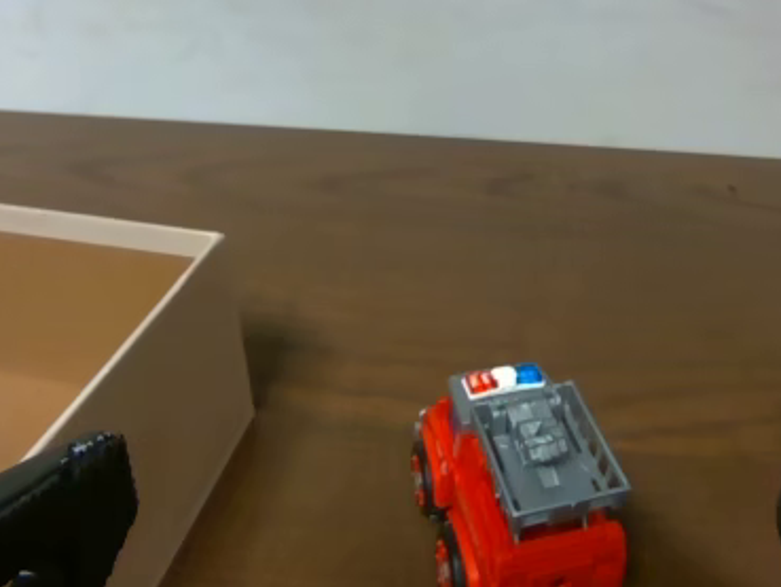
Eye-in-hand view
**What's the remaining forward stroke to the red toy fire truck at pixel (x=521, y=486)? I need it in centimetres.**
About 9.7 centimeters

**left or right of the gripper, the red toy fire truck at pixel (x=521, y=486)?**
Right

